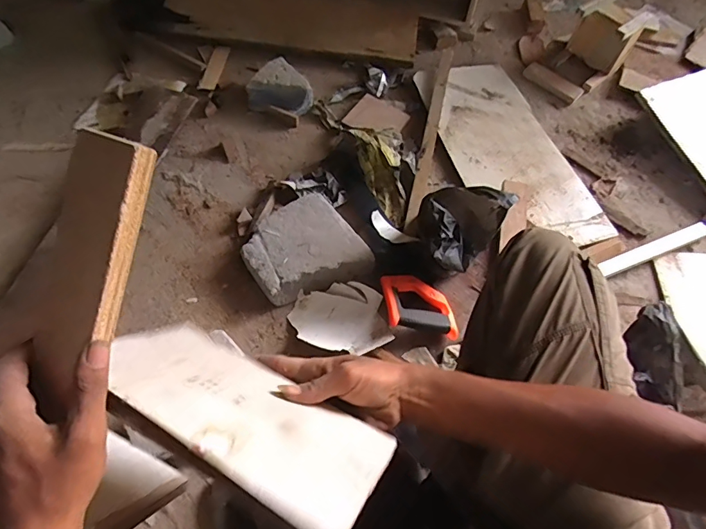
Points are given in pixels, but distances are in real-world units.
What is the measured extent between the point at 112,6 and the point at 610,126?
52.15 inches

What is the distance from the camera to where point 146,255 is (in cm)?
87.0

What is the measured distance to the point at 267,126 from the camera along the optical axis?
106.1cm

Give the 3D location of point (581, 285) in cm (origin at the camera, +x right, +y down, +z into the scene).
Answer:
(26.9, 2.5, 53.2)

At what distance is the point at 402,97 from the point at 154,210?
0.63 meters

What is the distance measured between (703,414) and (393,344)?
1.518 ft

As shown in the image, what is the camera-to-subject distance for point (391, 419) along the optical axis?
16.79 inches

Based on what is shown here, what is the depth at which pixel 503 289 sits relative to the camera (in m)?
0.57

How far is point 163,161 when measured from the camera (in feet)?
3.24

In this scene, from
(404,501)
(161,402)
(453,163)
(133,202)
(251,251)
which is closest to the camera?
(133,202)

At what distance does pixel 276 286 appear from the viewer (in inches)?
31.53

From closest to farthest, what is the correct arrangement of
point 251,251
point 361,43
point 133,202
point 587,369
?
1. point 133,202
2. point 587,369
3. point 251,251
4. point 361,43

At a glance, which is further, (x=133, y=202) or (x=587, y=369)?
(x=587, y=369)

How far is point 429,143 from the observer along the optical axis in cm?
101.9

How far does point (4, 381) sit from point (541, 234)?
1.838ft

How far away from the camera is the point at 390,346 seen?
31.15 inches

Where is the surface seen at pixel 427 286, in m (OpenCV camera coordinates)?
(0.138, 0.041, 0.836)

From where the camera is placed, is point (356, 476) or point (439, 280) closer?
point (356, 476)

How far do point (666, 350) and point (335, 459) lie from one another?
48.9cm

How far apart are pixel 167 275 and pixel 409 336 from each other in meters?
0.47

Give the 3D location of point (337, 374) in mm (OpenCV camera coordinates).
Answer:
(-14, 101, 413)

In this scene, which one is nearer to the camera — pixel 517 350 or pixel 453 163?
pixel 517 350

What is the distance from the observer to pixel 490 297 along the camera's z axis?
1.972 feet
